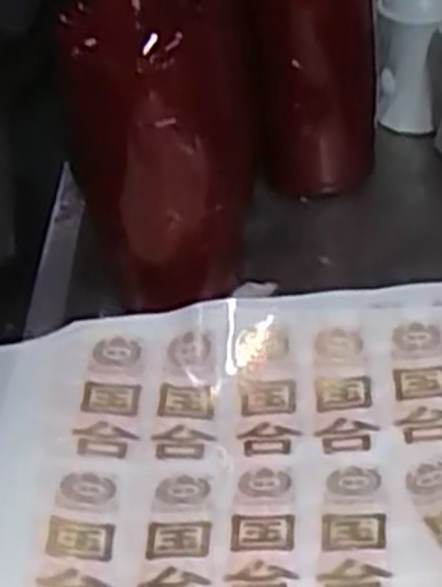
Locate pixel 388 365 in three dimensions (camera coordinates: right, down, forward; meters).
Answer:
(0.087, 0.037, 0.490)

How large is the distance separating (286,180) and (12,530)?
1.127 feet

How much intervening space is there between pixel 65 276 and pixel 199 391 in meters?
0.186

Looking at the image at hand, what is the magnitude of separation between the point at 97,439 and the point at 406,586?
169 mm

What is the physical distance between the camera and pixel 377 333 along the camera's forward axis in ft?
1.642

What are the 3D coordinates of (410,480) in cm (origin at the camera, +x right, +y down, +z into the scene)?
(8.8, 8.7, 43.1)

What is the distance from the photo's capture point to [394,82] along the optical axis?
73.4cm

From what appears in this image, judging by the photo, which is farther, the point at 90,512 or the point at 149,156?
the point at 149,156

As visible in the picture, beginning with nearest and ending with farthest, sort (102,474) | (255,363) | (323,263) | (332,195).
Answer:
1. (102,474)
2. (255,363)
3. (323,263)
4. (332,195)

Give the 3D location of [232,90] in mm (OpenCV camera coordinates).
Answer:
(8, -132, 633)

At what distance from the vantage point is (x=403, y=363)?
1.601 ft

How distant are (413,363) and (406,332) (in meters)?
0.021

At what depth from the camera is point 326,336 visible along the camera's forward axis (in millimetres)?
499

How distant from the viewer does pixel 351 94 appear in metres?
0.705

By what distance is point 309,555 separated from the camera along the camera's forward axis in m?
0.403

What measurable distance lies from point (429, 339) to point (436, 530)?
123 millimetres

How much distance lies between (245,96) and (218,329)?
20.1 centimetres

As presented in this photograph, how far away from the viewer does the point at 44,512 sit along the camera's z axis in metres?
0.429

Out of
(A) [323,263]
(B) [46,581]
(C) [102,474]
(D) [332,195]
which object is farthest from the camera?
(D) [332,195]

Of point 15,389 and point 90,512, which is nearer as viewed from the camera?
point 90,512

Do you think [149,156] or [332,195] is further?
[332,195]

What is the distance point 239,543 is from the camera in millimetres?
414

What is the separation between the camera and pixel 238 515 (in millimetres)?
427
